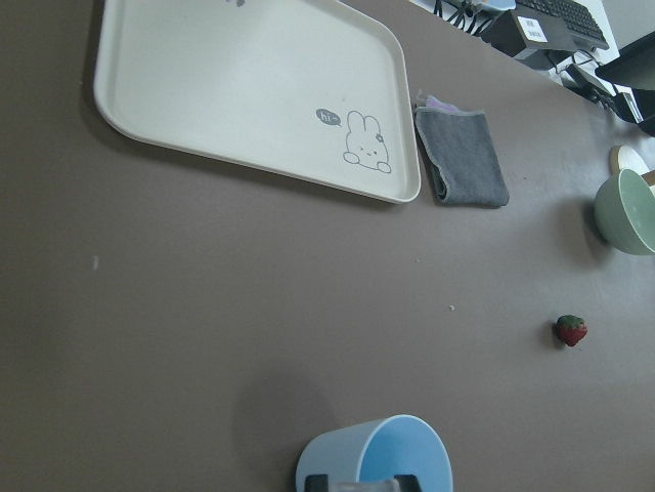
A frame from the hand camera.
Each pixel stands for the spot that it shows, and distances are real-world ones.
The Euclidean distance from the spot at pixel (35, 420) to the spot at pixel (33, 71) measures 220 mm.
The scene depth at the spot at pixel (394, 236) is 457 mm.
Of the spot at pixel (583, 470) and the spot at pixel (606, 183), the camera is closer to the spot at pixel (583, 470).
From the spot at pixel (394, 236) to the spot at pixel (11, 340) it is 315 mm.
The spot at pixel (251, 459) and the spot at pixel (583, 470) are 393 mm apart.
